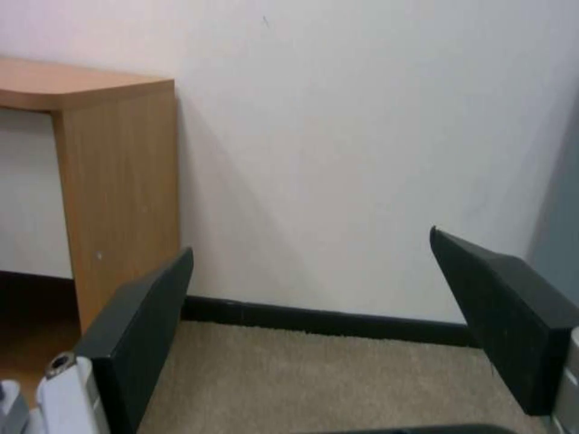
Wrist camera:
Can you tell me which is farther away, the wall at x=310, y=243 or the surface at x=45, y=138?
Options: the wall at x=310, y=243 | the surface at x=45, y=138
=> the wall at x=310, y=243
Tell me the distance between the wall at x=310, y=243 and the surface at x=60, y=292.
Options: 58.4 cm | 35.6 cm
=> 58.4 cm
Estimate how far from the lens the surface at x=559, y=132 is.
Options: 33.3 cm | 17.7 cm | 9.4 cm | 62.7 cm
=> 62.7 cm
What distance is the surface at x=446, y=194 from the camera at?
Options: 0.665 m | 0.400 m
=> 0.665 m
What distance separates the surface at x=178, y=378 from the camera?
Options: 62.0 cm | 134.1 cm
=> 62.0 cm
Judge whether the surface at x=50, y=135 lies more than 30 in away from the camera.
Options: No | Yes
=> No
